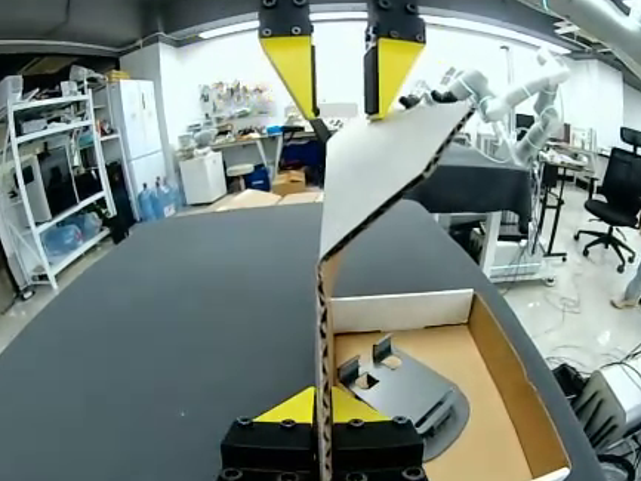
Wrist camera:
How much distance lies between the phone stand seen at (409, 391) and the box seen at (407, 310), point to point?
[A] 4.6 centimeters [B] 1.1 centimeters [C] 9.3 centimeters [D] 2.3 centimeters
[C]
Between pixel (242, 172) and pixel (576, 182), how far is it?
[A] 278.7 centimeters [B] 587.1 centimeters [C] 1237.1 centimeters [D] 2606.5 centimeters
[B]
Which is further into the scene, the box seen at (407, 310) or the phone stand seen at (409, 391)?
[A] the box [B] the phone stand
[A]
What's the spatial distance between pixel (566, 190) and pixel (554, 412)?
[A] 175.2 centimeters [B] 568.3 centimeters [C] 259.4 centimeters [D] 383.9 centimeters
[B]
